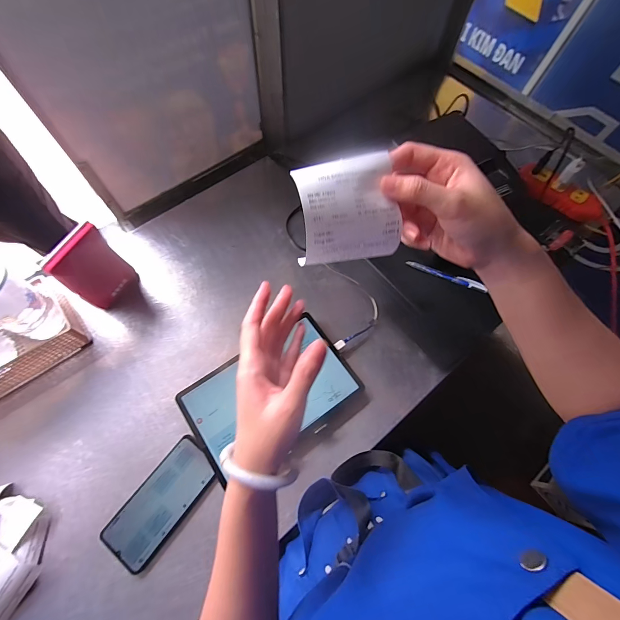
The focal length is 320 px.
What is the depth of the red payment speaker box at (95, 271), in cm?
53.2
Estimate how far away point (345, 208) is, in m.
0.233
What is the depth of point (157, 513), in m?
0.456
